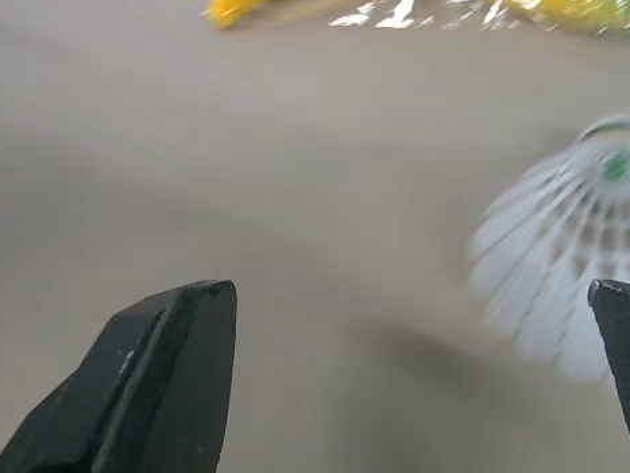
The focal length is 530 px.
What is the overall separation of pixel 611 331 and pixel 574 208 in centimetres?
6.2

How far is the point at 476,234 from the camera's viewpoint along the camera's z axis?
0.15 metres

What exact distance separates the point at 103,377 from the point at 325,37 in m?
0.20

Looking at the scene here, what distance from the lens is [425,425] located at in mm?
108

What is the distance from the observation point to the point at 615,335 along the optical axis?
88 mm

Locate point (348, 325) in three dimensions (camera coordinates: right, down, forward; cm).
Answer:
(0.8, 2.2, 13.0)

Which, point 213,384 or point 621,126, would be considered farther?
point 621,126

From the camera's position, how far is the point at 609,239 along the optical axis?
0.14 meters

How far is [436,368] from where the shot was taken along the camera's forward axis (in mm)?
120

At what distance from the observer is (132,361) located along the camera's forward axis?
0.07 meters

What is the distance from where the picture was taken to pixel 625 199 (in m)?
0.14

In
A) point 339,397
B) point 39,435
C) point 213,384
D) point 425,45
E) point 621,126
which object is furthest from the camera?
point 425,45

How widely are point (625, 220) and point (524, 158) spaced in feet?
0.13

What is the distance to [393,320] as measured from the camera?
13.1 cm

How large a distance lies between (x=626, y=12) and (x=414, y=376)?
0.639ft

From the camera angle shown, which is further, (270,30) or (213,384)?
(270,30)

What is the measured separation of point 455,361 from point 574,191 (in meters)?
0.06

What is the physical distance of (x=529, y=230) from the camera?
14.9cm

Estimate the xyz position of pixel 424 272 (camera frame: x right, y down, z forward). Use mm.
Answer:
(30, 10, 142)

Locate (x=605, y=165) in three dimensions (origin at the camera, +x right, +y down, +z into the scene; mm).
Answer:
(83, -20, 144)

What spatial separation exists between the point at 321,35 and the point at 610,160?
14.1cm

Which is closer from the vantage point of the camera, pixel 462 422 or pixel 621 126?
pixel 462 422

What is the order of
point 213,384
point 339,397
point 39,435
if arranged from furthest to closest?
point 339,397, point 213,384, point 39,435
